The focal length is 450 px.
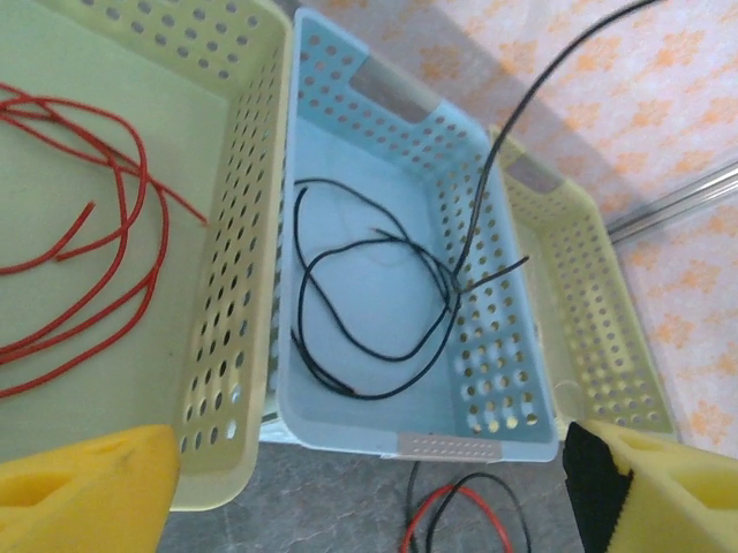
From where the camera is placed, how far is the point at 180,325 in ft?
0.827

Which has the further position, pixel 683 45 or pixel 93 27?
pixel 683 45

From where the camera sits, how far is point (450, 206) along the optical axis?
43.2cm

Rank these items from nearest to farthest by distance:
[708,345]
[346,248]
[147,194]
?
[147,194]
[346,248]
[708,345]

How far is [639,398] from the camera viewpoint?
17.67 inches

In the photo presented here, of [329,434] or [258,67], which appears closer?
[329,434]

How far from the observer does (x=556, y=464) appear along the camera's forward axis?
1.399ft

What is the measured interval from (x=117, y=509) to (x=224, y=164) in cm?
26.3

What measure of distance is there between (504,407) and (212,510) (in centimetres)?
20.5

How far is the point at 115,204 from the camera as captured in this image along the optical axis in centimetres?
25.7

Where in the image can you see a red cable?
[150,248]

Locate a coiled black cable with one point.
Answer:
[381,394]

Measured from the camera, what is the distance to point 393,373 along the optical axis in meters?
0.338

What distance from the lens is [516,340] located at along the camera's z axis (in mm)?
342

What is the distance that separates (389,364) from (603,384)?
0.279m

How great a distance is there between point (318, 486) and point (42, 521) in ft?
0.754

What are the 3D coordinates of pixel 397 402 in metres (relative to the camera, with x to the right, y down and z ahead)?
(0.025, 0.091, 0.330)

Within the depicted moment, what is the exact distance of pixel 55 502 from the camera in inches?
2.47

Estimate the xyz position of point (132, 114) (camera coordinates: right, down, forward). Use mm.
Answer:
(-147, -104, 287)
